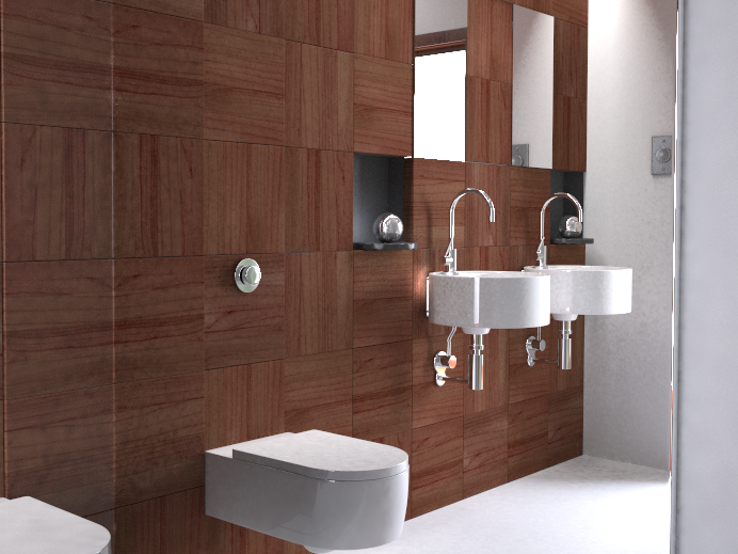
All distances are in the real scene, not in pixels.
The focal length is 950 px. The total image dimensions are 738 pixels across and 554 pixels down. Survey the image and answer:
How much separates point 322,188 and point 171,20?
0.63 metres

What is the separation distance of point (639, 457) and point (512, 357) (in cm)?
26

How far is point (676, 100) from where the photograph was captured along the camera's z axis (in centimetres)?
141

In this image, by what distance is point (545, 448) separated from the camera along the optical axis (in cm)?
158

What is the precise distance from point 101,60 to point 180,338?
72cm

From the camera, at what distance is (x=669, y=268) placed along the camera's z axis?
1433 mm

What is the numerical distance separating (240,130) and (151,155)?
32 centimetres

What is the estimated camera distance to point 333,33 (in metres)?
1.84

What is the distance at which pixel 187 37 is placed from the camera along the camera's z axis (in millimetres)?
2132

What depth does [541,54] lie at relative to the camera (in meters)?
1.55

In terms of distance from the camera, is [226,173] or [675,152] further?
[226,173]

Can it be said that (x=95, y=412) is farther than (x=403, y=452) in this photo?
Yes

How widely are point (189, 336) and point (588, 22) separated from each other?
3.77 feet

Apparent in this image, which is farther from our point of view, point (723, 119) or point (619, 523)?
point (619, 523)

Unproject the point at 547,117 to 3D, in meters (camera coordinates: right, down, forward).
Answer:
(0.29, -0.26, 1.55)

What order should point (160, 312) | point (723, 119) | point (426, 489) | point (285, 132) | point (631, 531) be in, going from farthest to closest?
1. point (160, 312)
2. point (285, 132)
3. point (426, 489)
4. point (631, 531)
5. point (723, 119)

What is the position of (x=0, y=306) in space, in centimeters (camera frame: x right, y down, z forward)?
(-84, 7, 213)

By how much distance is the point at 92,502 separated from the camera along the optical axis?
2.34 meters

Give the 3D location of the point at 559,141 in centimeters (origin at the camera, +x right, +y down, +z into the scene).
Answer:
(31, -22, 154)

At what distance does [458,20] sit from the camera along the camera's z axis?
1.66m

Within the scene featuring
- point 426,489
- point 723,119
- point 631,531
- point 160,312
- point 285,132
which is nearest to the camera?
point 723,119

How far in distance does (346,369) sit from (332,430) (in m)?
0.13

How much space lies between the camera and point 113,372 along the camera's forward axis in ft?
7.77
